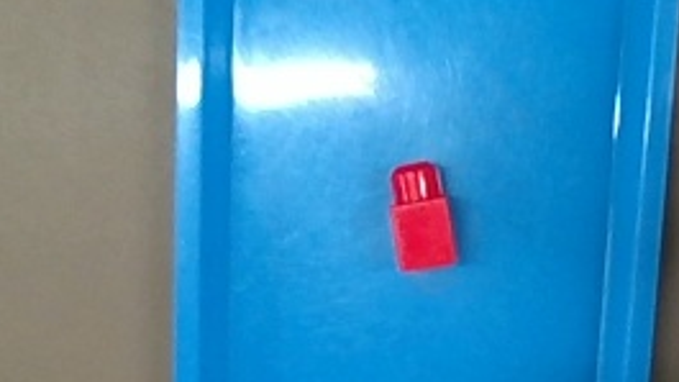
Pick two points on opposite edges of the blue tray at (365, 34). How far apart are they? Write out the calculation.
True size ≈ 26.9 cm
Edges: (175, 187), (661, 214)
Apparent size = √((661 - 175)² + (214 - 187)²) = 487 px
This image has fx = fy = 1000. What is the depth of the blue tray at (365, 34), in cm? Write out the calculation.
Distance from the camera = focal length × true size / apparent size = 1000 × 26.9 / 487 = 55.2 cm
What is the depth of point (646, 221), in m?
0.552
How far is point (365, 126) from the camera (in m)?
0.565
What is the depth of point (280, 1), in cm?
55.3
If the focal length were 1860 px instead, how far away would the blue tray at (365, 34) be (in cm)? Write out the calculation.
Distance from the camera = focal length × true size / apparent size = 1860 × 26.9 / 487 = 102.7 cm
